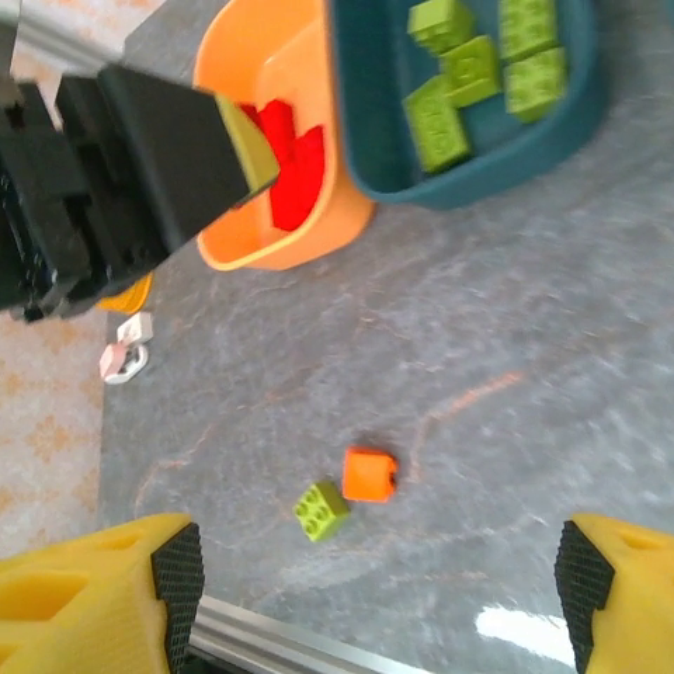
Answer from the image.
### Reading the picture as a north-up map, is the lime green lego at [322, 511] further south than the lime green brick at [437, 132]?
yes

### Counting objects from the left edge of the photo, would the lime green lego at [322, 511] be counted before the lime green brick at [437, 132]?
yes

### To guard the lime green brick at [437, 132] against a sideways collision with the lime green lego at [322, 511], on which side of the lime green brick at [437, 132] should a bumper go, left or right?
left

